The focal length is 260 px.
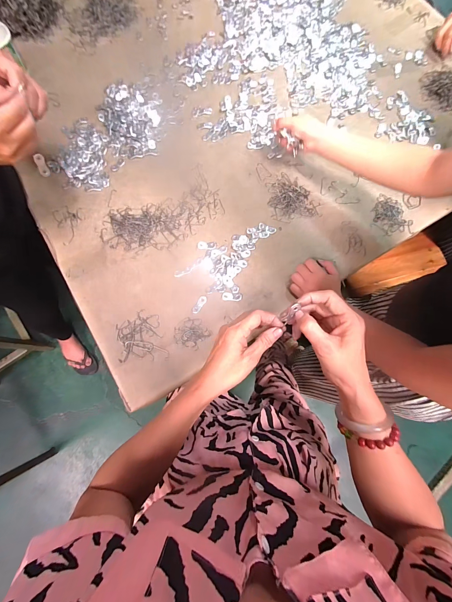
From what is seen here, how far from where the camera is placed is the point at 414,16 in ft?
2.389

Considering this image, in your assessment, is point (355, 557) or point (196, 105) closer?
point (355, 557)

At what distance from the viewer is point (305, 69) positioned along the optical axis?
26.01 inches

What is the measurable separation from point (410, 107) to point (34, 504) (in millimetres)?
1932

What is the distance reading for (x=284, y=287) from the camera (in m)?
0.518

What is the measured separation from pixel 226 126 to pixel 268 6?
1.415 feet

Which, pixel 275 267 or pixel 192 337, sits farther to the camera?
pixel 275 267

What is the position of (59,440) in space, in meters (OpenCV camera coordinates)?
(-0.695, 0.583, 1.071)

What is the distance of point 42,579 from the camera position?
0.190 m

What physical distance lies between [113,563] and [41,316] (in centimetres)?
106.7

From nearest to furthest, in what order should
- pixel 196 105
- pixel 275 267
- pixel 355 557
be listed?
pixel 355 557, pixel 275 267, pixel 196 105

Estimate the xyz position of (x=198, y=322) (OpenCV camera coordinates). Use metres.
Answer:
(-0.052, 0.042, 0.491)

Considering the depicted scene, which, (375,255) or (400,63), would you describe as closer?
(375,255)

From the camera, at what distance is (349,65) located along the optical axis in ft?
2.181

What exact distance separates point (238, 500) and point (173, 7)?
3.699 ft

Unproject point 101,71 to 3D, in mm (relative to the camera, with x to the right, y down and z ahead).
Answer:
(-313, -579, 644)

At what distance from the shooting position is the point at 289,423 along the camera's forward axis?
52.0cm

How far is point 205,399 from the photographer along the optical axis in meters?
0.312

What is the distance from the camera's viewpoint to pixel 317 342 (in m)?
0.287

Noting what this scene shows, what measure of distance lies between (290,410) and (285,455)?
0.184 metres

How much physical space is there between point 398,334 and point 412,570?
249 mm

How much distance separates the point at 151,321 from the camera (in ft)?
1.605

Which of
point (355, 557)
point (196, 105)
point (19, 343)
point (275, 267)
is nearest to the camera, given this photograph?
point (355, 557)
